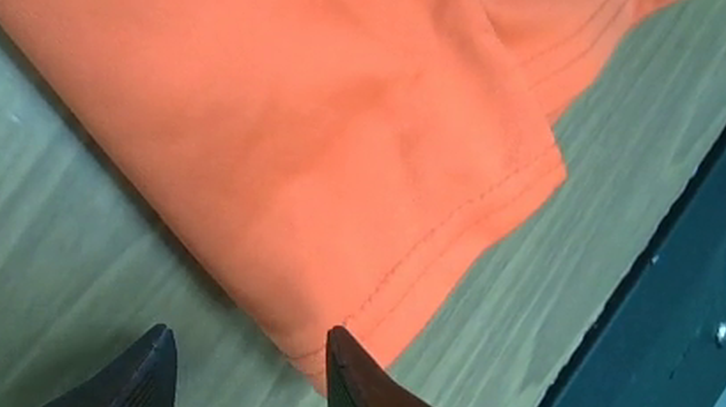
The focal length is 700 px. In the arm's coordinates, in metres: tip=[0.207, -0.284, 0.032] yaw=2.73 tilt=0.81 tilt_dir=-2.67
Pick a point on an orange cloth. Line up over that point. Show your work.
Orange cloth: at (319, 27)
Where the gripper would land: (205, 314)
Offset right in the picture ≈ 0.024 m
Offset up in the picture ≈ 0.065 m
Picture right, in the arm's axes = (cos(yaw), sin(yaw)) = (cos(2.73), sin(2.73)) = (-0.916, 0.400)
Picture up, in the arm's axes = (-sin(yaw), cos(yaw)) = (-0.400, -0.916)
Move = offset right × picture right + offset up × picture up = 0.024 × (-0.916, 0.400) + 0.065 × (-0.400, -0.916) = (-0.048, -0.050) m
New position = tip + move = (0.207, -0.284) + (-0.048, -0.050) = (0.159, -0.334) m
Length of the move = √((-0.048)² + (-0.050)²) = 0.069 m
Already lined up (within 0.02 m)? 0.069 ≥ 0.02, so no
